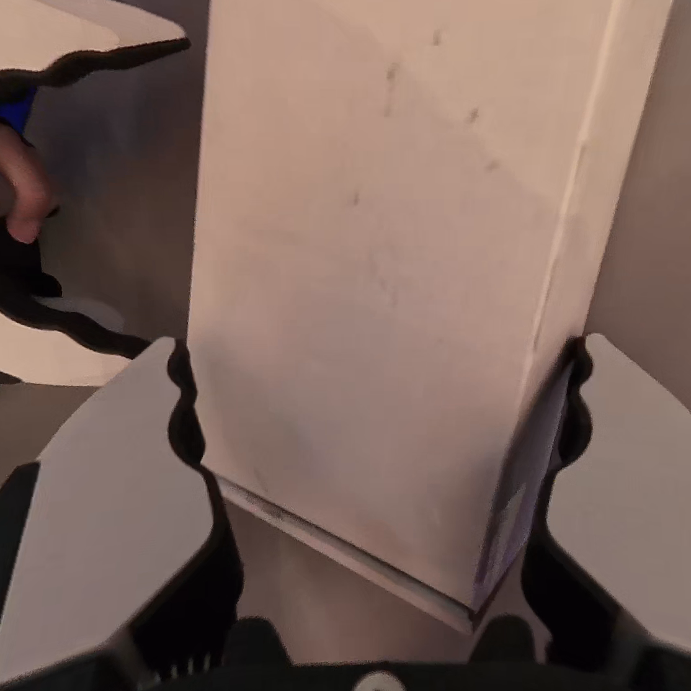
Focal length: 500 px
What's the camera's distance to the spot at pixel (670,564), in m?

0.063 metres

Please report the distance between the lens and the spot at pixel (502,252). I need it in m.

0.101 metres

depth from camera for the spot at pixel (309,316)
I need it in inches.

5.2 inches

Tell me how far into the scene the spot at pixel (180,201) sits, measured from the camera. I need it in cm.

23.6 centimetres

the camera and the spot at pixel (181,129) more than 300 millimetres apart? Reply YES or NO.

NO

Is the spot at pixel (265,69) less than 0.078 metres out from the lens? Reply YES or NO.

NO

